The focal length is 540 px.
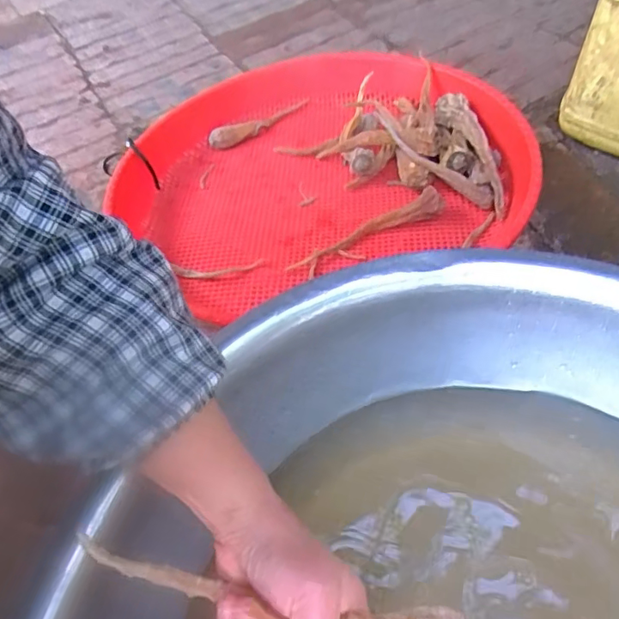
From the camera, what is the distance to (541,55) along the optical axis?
823 mm

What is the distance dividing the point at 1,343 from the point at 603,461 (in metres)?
0.419

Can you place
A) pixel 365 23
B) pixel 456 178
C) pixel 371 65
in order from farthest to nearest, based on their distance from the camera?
pixel 365 23
pixel 371 65
pixel 456 178

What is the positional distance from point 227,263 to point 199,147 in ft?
0.838

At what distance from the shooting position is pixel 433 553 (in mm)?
407

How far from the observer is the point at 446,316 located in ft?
1.394

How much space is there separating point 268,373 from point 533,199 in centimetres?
34.1

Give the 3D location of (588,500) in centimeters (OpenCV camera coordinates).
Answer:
(21.1, 14.4, 40.3)

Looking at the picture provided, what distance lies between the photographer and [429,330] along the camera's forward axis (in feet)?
1.424

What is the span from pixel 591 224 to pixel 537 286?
26.0 cm

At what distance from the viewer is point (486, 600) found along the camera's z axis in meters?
0.388

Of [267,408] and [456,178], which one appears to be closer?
[267,408]

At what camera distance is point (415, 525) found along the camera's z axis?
16.21 inches

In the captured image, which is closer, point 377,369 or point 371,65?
point 377,369

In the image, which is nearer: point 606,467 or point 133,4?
point 606,467

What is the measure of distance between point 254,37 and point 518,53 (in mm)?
477

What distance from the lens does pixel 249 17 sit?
1057 millimetres

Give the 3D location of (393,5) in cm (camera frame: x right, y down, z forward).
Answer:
(15.7, -56.5, 97.5)

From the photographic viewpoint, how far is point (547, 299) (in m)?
0.406

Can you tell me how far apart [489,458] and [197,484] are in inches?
9.38

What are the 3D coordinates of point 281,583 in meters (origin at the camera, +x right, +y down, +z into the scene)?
(-0.014, 0.143, 0.291)

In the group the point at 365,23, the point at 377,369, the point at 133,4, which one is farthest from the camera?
the point at 133,4

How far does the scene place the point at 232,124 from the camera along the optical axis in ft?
2.612
